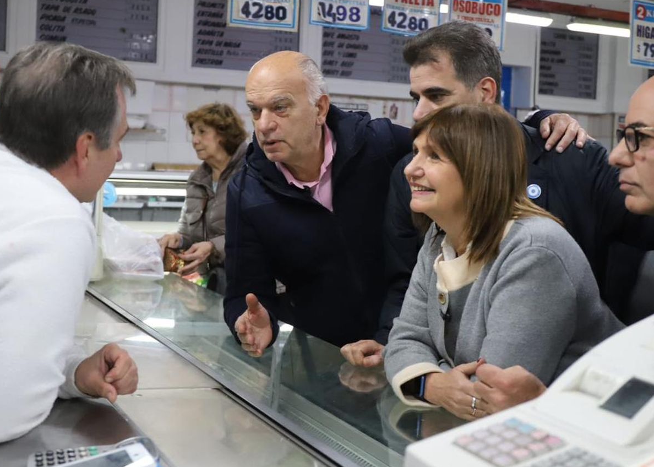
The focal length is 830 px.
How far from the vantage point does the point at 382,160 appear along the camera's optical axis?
3.11 m

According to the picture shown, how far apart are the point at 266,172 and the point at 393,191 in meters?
0.50

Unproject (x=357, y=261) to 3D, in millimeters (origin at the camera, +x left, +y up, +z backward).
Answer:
(-113, -102, -3067)

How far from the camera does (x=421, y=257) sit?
85.5 inches

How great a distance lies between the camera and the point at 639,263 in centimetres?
244

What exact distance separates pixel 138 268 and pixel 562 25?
30.9 ft

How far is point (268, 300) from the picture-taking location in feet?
10.3

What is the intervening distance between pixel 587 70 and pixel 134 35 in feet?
21.8

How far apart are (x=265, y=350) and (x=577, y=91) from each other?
10.7 meters

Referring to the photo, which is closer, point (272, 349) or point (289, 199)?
point (272, 349)

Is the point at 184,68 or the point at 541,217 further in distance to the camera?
the point at 184,68

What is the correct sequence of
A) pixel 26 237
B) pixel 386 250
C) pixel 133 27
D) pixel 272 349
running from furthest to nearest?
pixel 133 27, pixel 386 250, pixel 272 349, pixel 26 237

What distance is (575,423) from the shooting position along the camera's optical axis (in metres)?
0.95

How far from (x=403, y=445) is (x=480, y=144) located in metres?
0.75

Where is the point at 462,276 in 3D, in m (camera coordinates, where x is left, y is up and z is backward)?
(-0.32, -0.10, -1.98)

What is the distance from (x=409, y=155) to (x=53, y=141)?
1547 mm

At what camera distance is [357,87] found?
34.3 ft

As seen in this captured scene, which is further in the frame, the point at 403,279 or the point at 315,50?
the point at 315,50

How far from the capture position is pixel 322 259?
10.0ft

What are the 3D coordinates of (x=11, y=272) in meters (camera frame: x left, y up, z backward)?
(0.55, -0.07, -1.47)

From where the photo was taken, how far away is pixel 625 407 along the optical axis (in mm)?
925

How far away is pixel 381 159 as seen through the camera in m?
3.11

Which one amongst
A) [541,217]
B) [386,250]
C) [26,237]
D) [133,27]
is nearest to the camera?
[26,237]
